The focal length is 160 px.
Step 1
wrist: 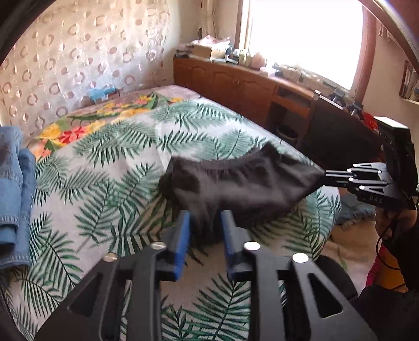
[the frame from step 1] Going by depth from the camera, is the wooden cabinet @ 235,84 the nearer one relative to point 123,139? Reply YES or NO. NO
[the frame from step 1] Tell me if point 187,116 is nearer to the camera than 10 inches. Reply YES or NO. NO
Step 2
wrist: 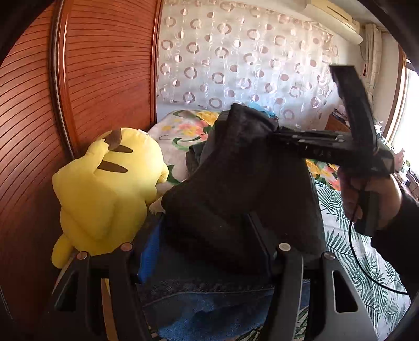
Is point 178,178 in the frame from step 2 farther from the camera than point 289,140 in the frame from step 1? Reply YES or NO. NO
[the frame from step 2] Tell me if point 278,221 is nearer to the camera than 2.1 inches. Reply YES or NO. NO
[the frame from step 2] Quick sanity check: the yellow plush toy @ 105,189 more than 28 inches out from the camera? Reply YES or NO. NO
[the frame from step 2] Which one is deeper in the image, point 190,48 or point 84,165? point 190,48
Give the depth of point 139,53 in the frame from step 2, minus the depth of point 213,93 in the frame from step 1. -39.2 inches
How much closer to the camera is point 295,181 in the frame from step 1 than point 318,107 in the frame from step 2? 53.4 inches
